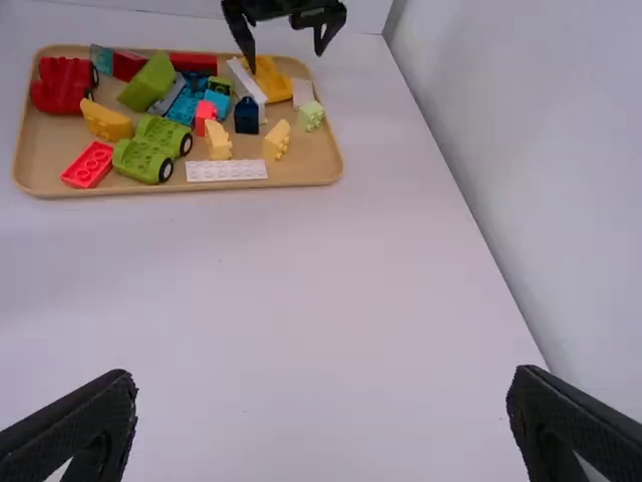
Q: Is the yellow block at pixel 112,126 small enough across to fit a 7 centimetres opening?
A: Yes
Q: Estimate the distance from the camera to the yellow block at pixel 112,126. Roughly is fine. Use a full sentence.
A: The yellow block at pixel 112,126 lies at roughly 45 centimetres from the camera.
